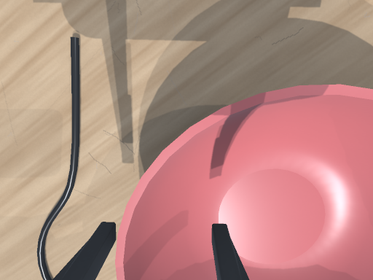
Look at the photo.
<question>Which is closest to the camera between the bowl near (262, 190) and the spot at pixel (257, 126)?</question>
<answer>spot at pixel (257, 126)</answer>
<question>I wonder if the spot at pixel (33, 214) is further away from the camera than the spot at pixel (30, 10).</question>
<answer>Yes</answer>
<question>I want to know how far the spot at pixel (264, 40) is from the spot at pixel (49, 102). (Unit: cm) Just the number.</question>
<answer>10.7</answer>
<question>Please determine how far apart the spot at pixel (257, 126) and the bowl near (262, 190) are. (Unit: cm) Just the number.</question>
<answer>3.9</answer>
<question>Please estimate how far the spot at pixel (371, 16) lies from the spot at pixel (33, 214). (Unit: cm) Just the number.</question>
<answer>19.3</answer>
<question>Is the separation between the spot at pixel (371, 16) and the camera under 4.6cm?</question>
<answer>No</answer>
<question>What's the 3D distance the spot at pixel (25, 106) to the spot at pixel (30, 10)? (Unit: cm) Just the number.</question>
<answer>4.5</answer>
